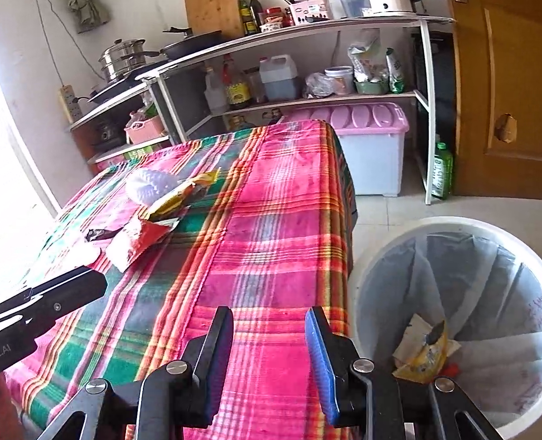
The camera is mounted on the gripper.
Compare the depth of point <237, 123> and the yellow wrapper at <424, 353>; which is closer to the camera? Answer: The yellow wrapper at <424, 353>.
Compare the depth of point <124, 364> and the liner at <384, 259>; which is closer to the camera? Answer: Point <124, 364>.
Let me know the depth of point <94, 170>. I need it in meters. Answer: ~1.374 meters.
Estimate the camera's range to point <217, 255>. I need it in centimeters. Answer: ~24.6 centimeters.
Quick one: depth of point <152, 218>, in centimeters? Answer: ~32.8 centimeters.
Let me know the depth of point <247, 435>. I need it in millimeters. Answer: ~117 millimeters.
